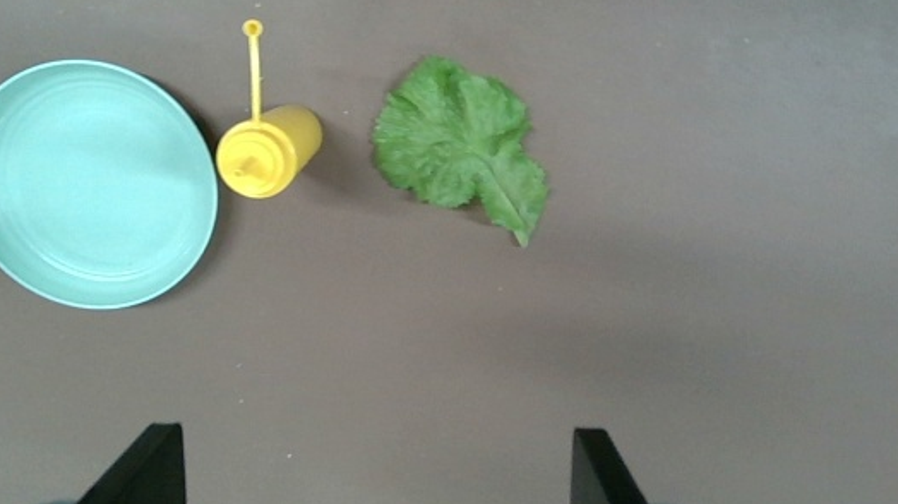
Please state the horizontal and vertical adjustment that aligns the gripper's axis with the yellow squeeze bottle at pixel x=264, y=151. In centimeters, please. To line the gripper up with the yellow squeeze bottle at pixel x=264, y=151 in its own frame, it should move 8.1 cm left and 6.3 cm up.
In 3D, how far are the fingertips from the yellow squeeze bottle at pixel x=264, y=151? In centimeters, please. Distance from the claw tips to the yellow squeeze bottle at pixel x=264, y=151 is estimated at 25.1 cm.
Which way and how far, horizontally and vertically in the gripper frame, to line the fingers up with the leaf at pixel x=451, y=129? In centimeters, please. In the gripper's frame, pointing the fingers straight at the leaf at pixel x=451, y=129 calls for a shift of 3.3 cm right and 7.4 cm up.
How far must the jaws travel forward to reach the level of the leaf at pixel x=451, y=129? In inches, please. Measured along the approach axis, the fingertips are short of the leaf at pixel x=451, y=129 by 14.1 in.
